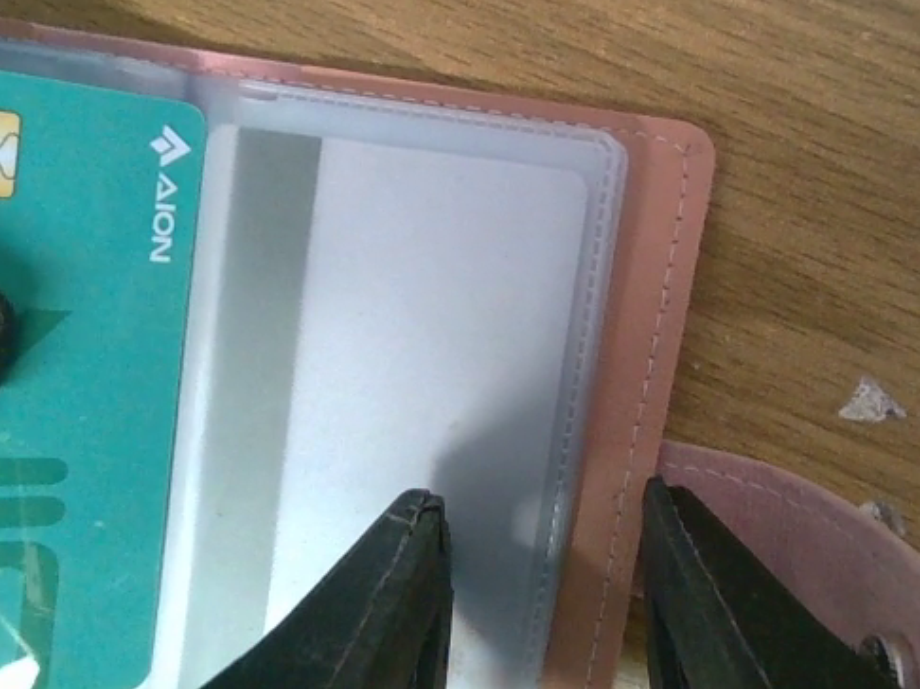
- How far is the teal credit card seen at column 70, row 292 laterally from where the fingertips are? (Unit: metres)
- 0.06m left.
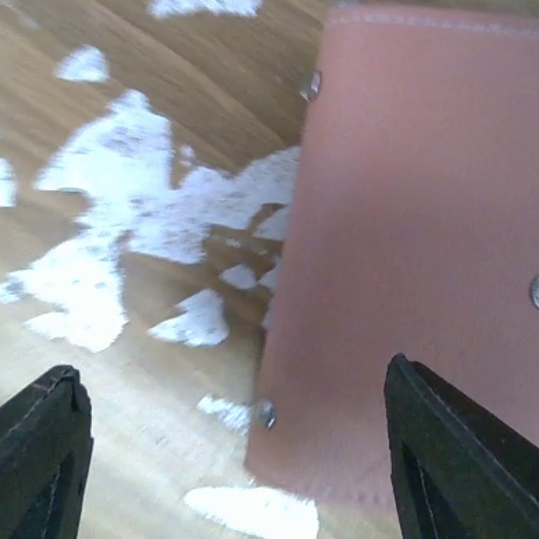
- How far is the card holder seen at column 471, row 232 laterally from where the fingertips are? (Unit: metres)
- 0.05m right.
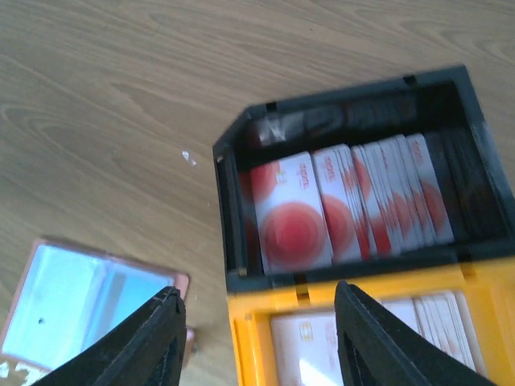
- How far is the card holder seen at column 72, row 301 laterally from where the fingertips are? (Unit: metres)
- 0.16m left.
